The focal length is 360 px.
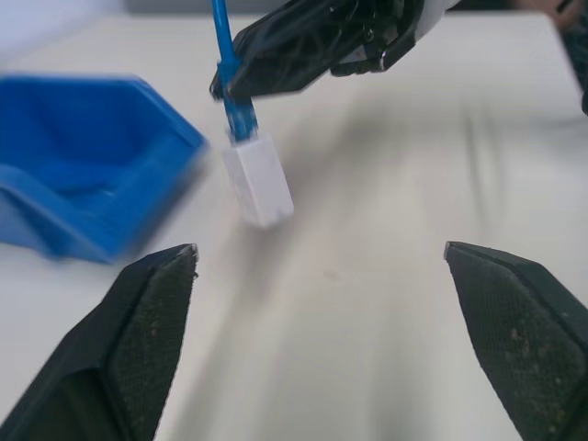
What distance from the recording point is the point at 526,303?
69mm

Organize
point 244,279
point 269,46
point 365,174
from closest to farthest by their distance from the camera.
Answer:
point 269,46, point 244,279, point 365,174

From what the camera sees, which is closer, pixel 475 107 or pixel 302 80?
pixel 302 80

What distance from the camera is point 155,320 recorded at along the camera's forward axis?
0.235ft

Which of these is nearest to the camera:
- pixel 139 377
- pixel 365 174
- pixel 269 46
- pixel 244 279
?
pixel 139 377

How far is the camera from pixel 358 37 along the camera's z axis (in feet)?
0.515

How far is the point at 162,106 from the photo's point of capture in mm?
254

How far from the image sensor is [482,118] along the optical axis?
331 millimetres

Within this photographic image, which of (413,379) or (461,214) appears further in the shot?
(461,214)

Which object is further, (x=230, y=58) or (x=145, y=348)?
(x=230, y=58)

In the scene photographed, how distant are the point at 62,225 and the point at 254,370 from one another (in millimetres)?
125

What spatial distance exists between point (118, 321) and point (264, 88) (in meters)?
0.107

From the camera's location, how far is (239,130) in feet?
0.480

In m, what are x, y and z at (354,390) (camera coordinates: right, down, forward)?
(0.027, 0.079, 0.168)

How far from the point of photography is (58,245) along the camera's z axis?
21.1 cm

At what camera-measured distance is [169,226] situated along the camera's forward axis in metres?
0.269

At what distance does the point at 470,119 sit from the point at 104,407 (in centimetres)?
35.6

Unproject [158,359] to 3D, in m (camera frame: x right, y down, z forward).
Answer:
(-0.028, 0.028, 0.072)

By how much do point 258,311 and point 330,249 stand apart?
61 mm

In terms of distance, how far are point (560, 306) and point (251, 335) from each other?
0.508ft

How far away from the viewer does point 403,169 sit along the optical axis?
28.7cm

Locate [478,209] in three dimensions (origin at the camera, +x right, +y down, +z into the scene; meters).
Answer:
(0.124, -0.007, 0.247)

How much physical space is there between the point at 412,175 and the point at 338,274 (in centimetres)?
11.2
